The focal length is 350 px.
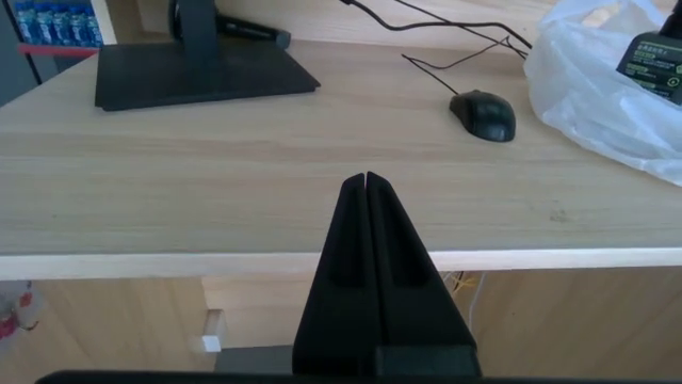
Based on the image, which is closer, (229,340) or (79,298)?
(79,298)

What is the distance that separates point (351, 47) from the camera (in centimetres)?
53.0

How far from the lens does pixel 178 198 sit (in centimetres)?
22.5

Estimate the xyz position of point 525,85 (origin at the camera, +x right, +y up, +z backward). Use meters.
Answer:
(0.263, 0.160, -0.470)

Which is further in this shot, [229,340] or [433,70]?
[229,340]

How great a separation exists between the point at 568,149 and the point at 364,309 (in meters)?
0.352

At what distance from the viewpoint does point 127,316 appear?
18.32 inches

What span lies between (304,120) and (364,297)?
275 mm

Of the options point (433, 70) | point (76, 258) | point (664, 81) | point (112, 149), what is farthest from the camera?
point (433, 70)

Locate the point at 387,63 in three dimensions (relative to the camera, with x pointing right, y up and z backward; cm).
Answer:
(7.3, 19.6, -48.7)

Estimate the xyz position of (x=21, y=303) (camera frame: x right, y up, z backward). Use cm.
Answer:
(-26.5, -8.6, -29.3)

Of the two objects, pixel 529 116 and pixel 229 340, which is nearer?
pixel 529 116

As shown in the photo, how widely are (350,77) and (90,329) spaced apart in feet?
1.367

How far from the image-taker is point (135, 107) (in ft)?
1.030

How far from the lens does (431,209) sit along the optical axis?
24.0 centimetres

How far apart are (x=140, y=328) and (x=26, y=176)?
34.7cm

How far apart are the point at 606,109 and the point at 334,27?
39.3 cm

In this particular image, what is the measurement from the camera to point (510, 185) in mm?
274

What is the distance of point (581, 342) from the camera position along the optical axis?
1.857 ft

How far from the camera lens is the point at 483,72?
19.48 inches

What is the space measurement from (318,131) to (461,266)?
0.168 m

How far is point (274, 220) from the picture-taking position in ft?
0.712

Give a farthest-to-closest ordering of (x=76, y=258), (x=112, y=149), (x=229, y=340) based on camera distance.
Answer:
(x=229, y=340)
(x=112, y=149)
(x=76, y=258)
